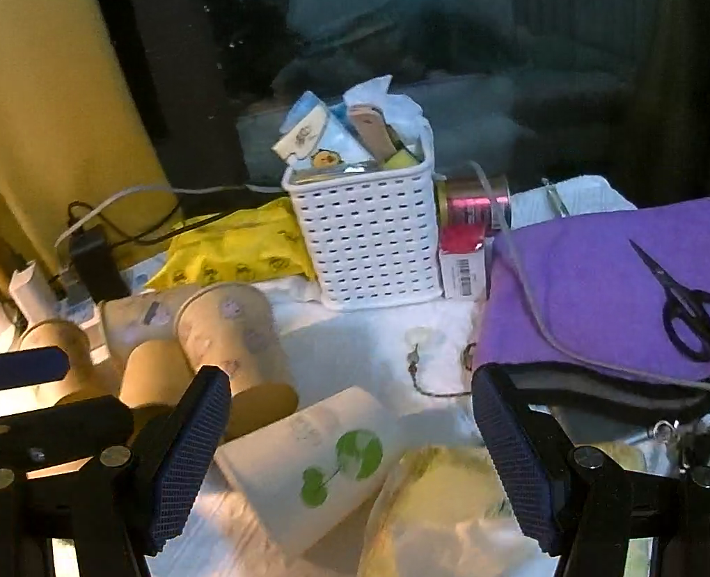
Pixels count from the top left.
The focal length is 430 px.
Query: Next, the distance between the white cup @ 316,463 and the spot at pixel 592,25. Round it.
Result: Best guess: 25 in.
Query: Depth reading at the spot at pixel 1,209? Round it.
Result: About 13 in.
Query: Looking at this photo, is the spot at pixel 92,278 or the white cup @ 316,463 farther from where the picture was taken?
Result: The spot at pixel 92,278 sits farther back.
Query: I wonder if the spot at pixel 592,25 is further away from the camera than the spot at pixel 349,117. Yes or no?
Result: yes
